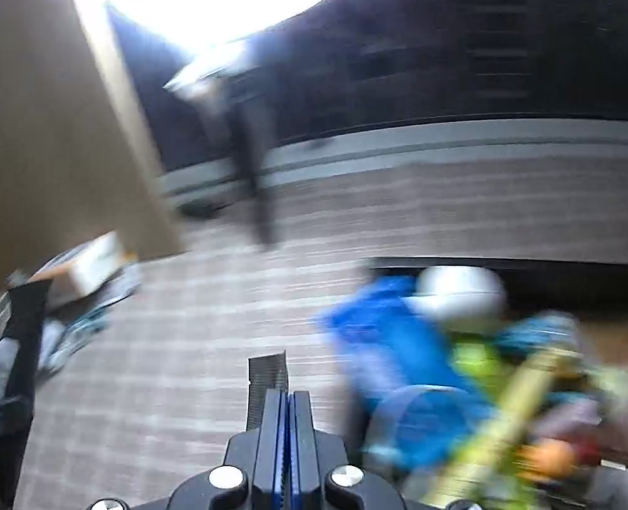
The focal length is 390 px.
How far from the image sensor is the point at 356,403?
0.229 metres

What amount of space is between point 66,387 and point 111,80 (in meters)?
0.334

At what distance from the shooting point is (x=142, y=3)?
0.884 ft

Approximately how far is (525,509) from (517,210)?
0.295 meters

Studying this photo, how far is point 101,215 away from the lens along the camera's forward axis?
41.8 centimetres

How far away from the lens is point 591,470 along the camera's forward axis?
15.5 centimetres

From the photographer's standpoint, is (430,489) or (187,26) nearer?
(430,489)

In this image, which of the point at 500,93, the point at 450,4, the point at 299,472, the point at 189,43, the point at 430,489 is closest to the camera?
the point at 299,472

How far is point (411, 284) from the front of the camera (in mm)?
283

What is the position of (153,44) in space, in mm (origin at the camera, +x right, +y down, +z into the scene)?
(-190, -266, 393)

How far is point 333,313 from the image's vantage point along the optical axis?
26.1cm

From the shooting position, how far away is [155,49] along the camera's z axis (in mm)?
400

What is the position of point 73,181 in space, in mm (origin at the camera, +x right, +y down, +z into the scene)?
(-283, -96, 391)

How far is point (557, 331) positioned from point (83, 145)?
49.0cm

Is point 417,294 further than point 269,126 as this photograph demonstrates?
No

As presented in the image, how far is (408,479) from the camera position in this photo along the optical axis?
20.0 centimetres

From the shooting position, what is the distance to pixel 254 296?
36.7 cm

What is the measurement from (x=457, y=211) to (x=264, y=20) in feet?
0.863

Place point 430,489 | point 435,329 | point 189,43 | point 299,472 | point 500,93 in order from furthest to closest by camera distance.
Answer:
point 500,93 > point 189,43 > point 435,329 > point 430,489 > point 299,472

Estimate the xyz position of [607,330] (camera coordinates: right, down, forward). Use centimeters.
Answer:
(24.7, 5.4, 24.8)

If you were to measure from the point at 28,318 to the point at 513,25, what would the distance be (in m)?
0.560

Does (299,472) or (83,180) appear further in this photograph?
(83,180)

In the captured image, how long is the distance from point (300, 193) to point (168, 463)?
0.331m
